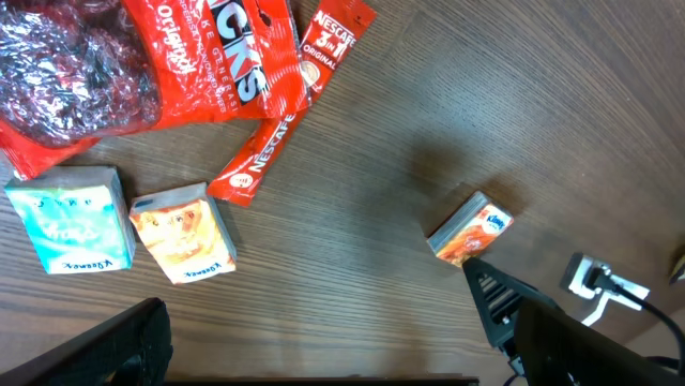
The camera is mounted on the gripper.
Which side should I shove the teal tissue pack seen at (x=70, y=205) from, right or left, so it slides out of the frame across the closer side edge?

right

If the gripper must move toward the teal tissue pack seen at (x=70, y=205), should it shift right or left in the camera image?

left

